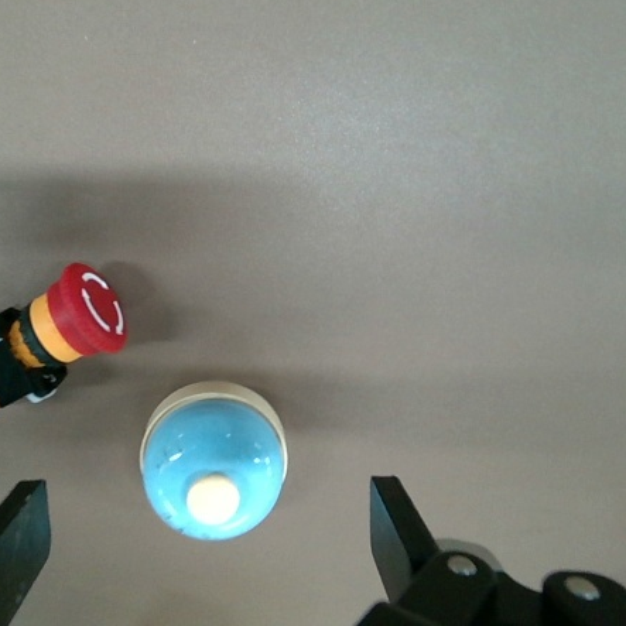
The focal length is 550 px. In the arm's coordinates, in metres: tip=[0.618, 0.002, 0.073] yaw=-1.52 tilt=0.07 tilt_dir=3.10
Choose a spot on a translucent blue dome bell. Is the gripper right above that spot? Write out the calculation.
Translucent blue dome bell: pixel (215, 438)
Spot straight below the gripper: (217, 410)
Gap right in the picture ≈ 0.000 m
Gap up in the picture ≈ -0.008 m
Picture right, in the arm's axes = (cos(yaw), sin(yaw)) = (cos(-1.52), sin(-1.52)) = (0.051, -0.999)
Picture up, in the arm's axes = (-sin(yaw), cos(yaw)) = (0.999, 0.051)
Move = gap right × picture right + gap up × picture up = 0.000 × (0.051, -0.999) + (-0.008) × (0.999, 0.051) = (-0.008, 0.000) m
Goal = tip + move = (0.618, 0.002) + (-0.008, 0.000) = (0.610, 0.002) m
Distance to move = √((-0.008)² + 0.000²) = 0.008 m
Lined up (within 0.02 m)? 0.008 < 0.02, so yes
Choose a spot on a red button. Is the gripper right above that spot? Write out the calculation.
Red button: pixel (86, 311)
Spot straight below the gripper: (217, 410)
Gap right in the picture ≈ -0.047 m
Gap up in the picture ≈ 0.044 m
Picture right, in the arm's axes = (cos(yaw), sin(yaw)) = (cos(-1.52), sin(-1.52)) = (0.051, -0.999)
Picture up, in the arm's axes = (-sin(yaw), cos(yaw)) = (0.999, 0.051)
Move = gap right × picture right + gap up × picture up = -0.047 × (0.051, -0.999) + 0.044 × (0.999, 0.051) = (0.042, 0.049) m
Goal = tip + move = (0.618, 0.002) + (0.042, 0.049) = (0.660, 0.051) m
Distance to move = √(0.042² + 0.049²) = 0.065 m
Lined up (within 0.02 m)? 0.065 ≥ 0.02, so no
